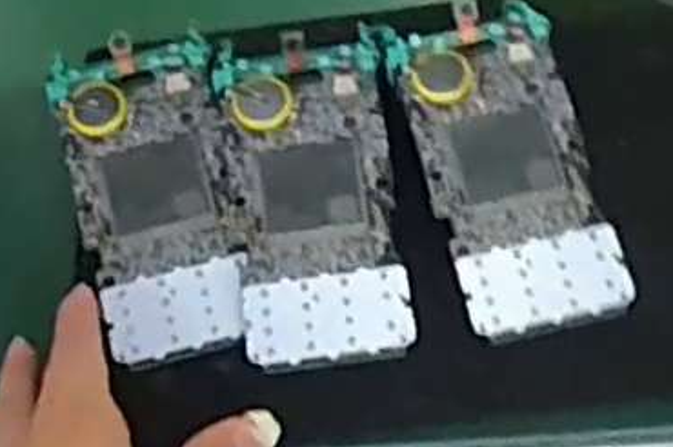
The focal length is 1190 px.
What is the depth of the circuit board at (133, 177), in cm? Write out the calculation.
Endpoints: (122, 32), (176, 361)
Physical size ≈ 13.7 cm
Size in the image = √((176 − 122)² + (361 − 32)²) = 333 px
Depth = focal length × physical size / size in the image = 1190 × 13.7 / 333 = 49.0 cm
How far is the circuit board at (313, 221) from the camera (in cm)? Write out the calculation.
Endpoints: (294, 29), (335, 366)
Physical size ≈ 13.8 cm
Size in the image = √((335 − 294)² + (366 − 29)²) = 339 px
Depth = focal length × physical size / size in the image = 1190 × 13.8 / 339 = 48.4 cm
